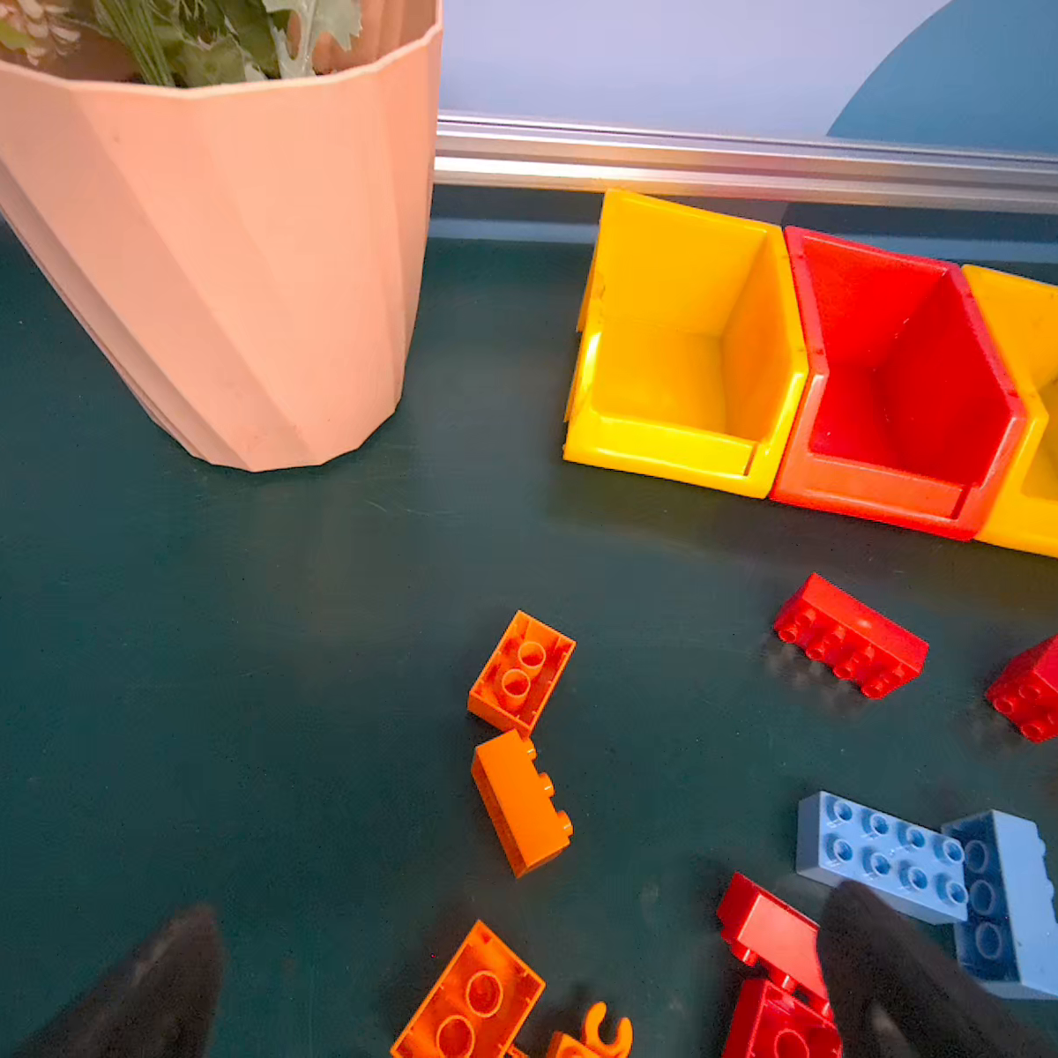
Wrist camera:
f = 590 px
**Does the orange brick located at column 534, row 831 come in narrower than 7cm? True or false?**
true

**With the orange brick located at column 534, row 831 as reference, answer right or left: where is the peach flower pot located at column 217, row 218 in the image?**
left

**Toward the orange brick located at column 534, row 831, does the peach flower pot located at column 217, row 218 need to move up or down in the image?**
down

